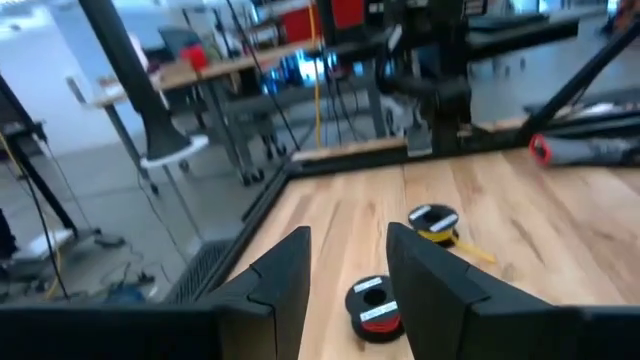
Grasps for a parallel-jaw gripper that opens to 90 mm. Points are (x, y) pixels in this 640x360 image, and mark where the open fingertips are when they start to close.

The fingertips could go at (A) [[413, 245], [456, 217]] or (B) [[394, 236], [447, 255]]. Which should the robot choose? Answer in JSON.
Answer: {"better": "A", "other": "slips"}

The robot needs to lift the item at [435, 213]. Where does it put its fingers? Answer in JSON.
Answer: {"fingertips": [[403, 233], [467, 228]]}

